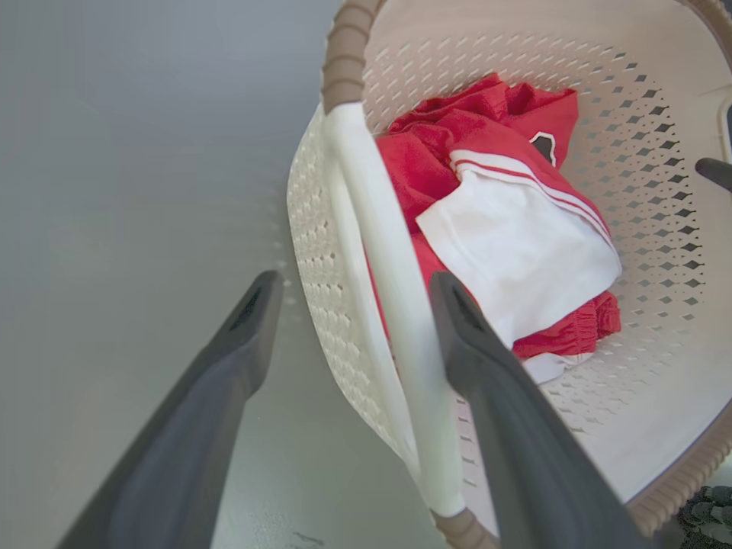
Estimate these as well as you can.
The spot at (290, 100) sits 0.234m from the camera.
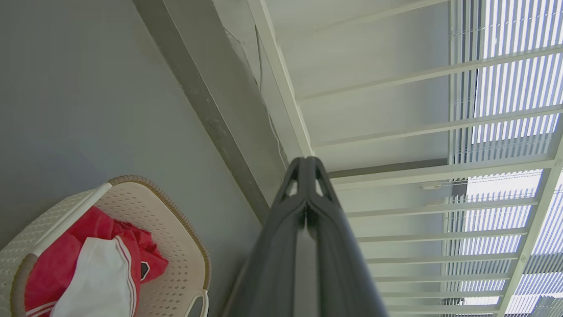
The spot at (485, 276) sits 1.111m from the camera.
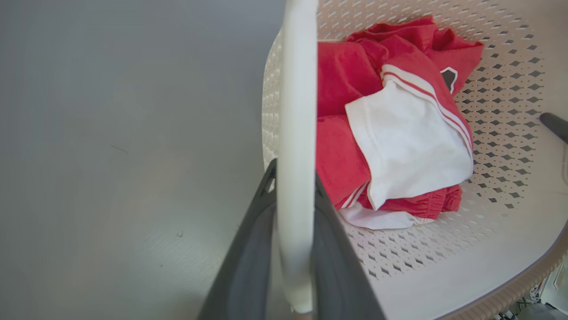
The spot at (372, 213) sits 0.195m from the camera.
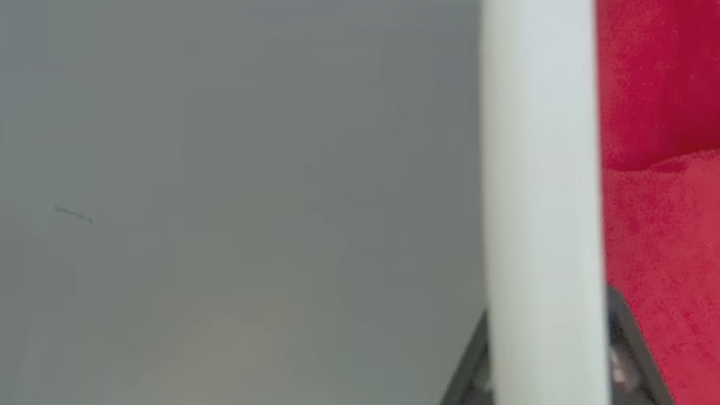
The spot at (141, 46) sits 0.238m from the camera.
